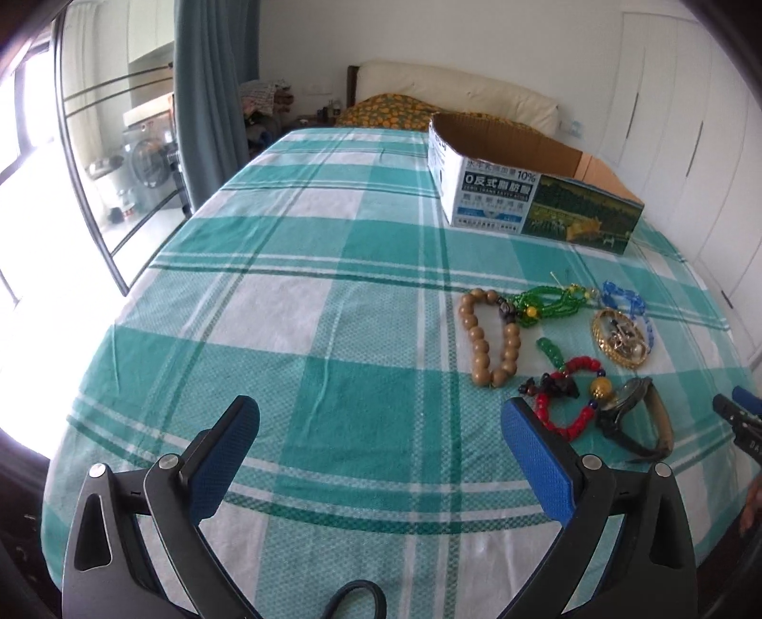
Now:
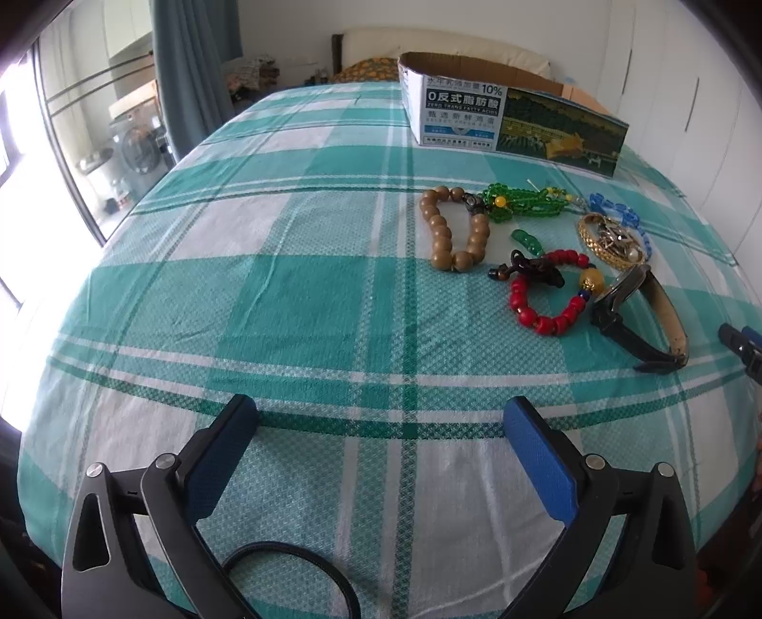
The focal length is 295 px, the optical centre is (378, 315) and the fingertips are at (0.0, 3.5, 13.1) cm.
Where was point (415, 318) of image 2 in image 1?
[459, 434]
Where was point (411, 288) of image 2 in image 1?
[455, 404]
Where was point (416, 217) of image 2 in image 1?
[455, 323]
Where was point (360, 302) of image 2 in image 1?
[413, 418]
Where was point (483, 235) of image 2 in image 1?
[515, 348]
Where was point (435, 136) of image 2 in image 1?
[466, 218]
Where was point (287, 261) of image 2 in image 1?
[340, 368]
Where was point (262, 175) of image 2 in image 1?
[298, 249]
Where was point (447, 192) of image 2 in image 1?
[483, 294]
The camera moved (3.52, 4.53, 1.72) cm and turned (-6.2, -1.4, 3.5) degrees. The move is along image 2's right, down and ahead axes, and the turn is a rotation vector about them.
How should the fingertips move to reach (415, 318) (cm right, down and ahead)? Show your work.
Same point in image 1: (459, 434)
Lens distortion: too large to triangulate
Depth ≈ 13.8 cm
Right of the camera = (x - centre x) × depth / focal length = (415 - 378) × 13.8 / 295 = 1.7 cm
Down from the camera = (y - centre y) × depth / focal length = (318 - 315) × 13.8 / 295 = 0.1 cm
Offset = (right, down, depth) - fingertips = (1.7, 0.1, 13.8) - (0.0, 3.5, 13.1) = (1.7, -3.4, 0.7) cm
Between the fingers? no
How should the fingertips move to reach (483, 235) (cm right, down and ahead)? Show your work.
Same point in image 1: (515, 348)
Lens distortion: too large to triangulate
Depth ≈ 16.7 cm
Right of the camera ≈ 6.4 cm
Down from the camera ≈ -4.9 cm
Offset = (right, down, depth) - fingertips = (6.4, -4.9, 16.7) - (0.0, 3.5, 13.1) = (6.4, -8.4, 3.6) cm
Between the fingers? no
